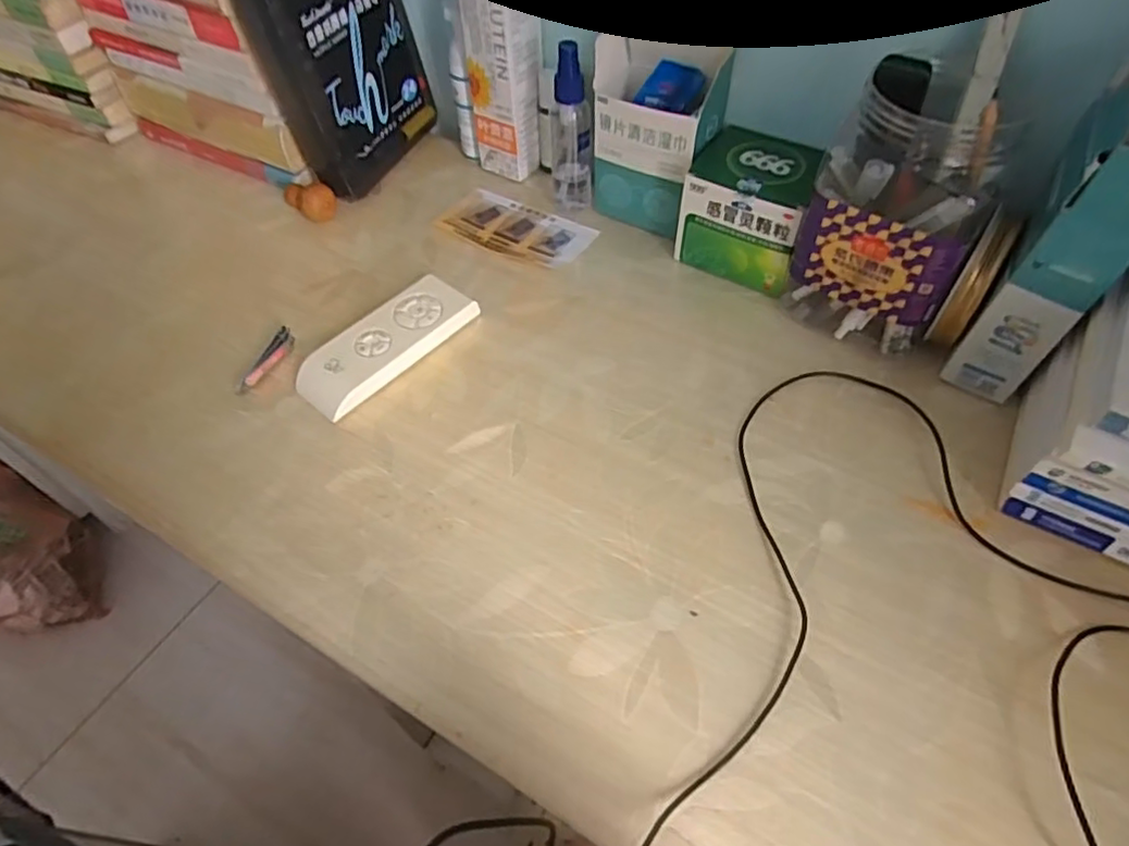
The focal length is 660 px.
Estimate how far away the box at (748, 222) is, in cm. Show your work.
Edges: (764, 133), (722, 278)
Actual size across the view: about 11.1 cm
Size in the image = sqrt((764 - 722)^2 + (278 - 133)^2) = 151 px
Depth = focal length * actual size / size in the image = 660 * 11.1 / 151 = 48.5 cm
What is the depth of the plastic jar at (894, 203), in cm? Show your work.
Edges: (932, 58), (797, 304)
Actual size across the view: about 17.5 cm
Size in the image = sqrt((932 - 797)^2 + (304 - 58)^2) = 281 px
Depth = focal length * actual size / size in the image = 660 * 17.5 / 281 = 41.1 cm
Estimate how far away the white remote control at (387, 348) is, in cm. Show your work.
Edges: (306, 401), (456, 290)
Actual size across the view: about 12.9 cm
Size in the image = sqrt((456 - 306)^2 + (401 - 290)^2) = 187 px
Depth = focal length * actual size / size in the image = 660 * 12.9 / 187 = 45.5 cm
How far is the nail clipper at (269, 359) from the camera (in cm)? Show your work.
Edges: (289, 328), (241, 393)
Actual size across the view: about 5.5 cm
Size in the image = sqrt((289 - 241)^2 + (393 - 328)^2) = 81 px
Depth = focal length * actual size / size in the image = 660 * 5.5 / 81 = 44.8 cm
